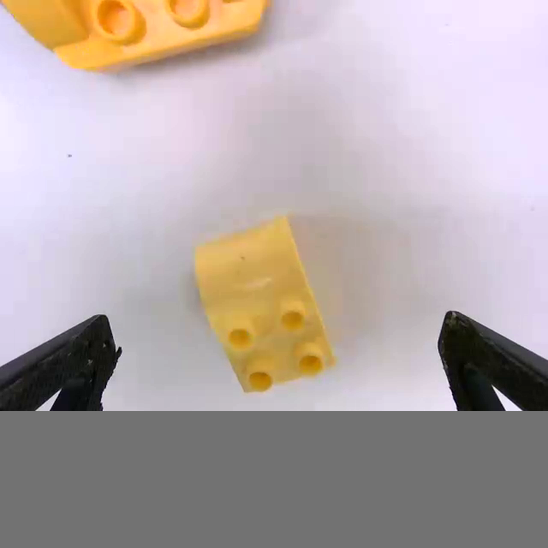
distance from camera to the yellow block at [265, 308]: 96 mm
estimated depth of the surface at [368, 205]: 109 mm
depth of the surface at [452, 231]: 113 mm
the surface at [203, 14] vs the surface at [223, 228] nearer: the surface at [203, 14]
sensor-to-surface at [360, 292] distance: 118 mm
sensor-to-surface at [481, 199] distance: 110 mm
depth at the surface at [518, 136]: 105 mm
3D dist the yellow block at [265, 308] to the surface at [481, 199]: 79 mm
